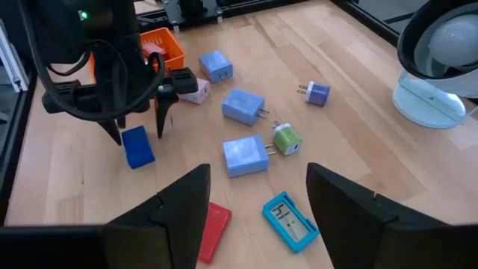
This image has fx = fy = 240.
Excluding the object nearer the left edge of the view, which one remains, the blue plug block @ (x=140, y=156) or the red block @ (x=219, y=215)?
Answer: The red block
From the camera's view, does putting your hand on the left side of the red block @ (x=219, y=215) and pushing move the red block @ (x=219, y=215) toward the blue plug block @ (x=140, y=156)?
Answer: No
